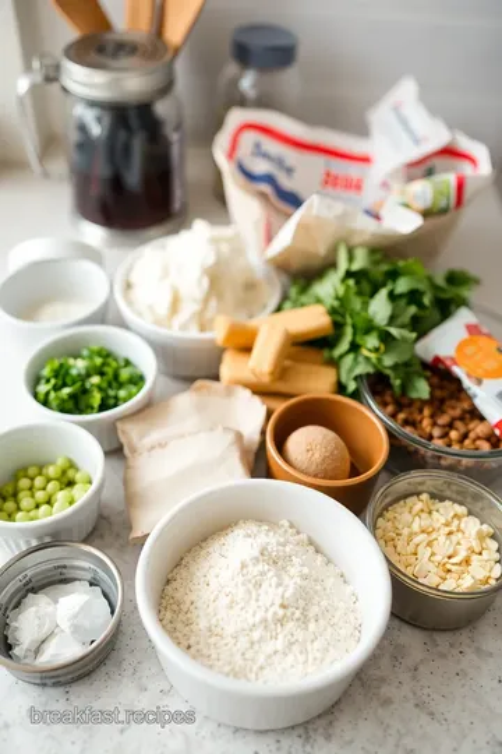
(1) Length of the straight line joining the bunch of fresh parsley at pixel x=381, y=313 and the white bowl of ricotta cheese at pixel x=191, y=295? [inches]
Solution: 5.1 inches
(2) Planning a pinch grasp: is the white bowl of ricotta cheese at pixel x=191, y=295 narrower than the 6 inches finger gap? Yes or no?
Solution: Yes
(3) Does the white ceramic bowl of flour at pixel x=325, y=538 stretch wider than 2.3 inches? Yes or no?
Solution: Yes
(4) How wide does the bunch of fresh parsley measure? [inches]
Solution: 4.8 inches
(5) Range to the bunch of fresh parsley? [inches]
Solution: 28.3 inches
